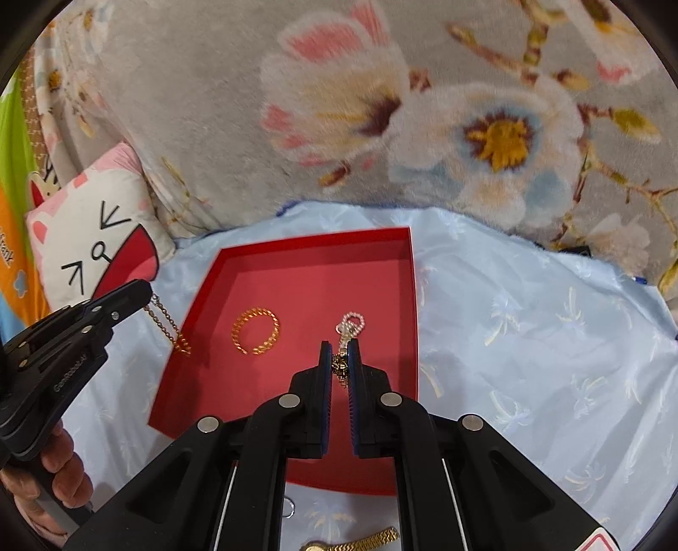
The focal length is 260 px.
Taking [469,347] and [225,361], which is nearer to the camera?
[469,347]

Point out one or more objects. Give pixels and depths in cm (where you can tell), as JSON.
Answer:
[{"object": "gold watch", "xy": [367, 543]}, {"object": "red tray", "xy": [195, 352], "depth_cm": 26.2}, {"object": "silver ring", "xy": [288, 507]}, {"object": "thin gold chain", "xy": [340, 365]}, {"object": "gold open bracelet", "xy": [255, 329]}, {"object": "pearly bead bracelet", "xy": [350, 323]}]

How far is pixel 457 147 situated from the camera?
21.5cm

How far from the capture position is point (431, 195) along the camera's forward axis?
28.2cm

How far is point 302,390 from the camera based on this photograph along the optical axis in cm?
8.2

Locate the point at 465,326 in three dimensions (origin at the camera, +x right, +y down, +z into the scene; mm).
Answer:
(118, 40, 227)

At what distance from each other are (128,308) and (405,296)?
0.247 meters

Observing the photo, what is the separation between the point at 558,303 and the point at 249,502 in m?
0.294

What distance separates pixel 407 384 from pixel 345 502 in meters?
0.117

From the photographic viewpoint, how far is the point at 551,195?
0.206m

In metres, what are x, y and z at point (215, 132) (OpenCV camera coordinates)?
(-0.168, -0.206, 0.280)

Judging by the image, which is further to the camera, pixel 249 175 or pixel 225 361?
pixel 249 175

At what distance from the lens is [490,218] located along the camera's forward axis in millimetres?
268

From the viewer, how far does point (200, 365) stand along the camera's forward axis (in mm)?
266

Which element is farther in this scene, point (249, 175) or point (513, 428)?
point (249, 175)

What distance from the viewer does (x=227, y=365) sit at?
0.262 metres

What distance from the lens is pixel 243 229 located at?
16.47 inches

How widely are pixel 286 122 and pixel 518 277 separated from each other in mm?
305
